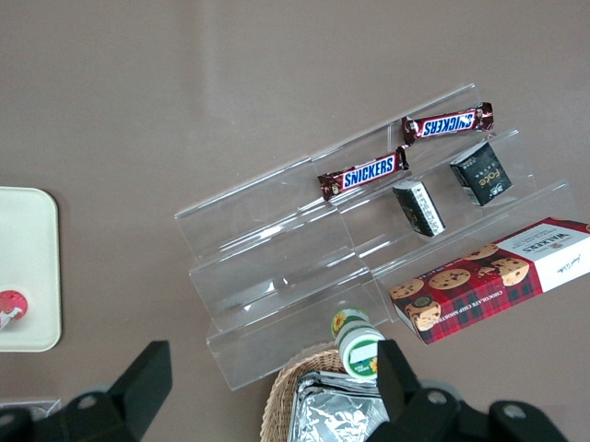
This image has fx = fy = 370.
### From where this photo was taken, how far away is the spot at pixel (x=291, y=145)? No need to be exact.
approx. 568 mm

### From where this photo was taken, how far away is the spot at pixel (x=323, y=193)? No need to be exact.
approx. 557 mm

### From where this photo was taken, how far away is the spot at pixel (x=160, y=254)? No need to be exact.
approx. 576 mm

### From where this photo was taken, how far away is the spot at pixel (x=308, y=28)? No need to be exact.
approx. 548 mm

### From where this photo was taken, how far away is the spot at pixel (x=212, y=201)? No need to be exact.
approx. 566 mm

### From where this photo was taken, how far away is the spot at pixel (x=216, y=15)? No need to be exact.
approx. 538 mm

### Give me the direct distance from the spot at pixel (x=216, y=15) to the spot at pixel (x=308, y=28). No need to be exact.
approx. 136 mm

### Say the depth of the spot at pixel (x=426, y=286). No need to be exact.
approx. 463 mm

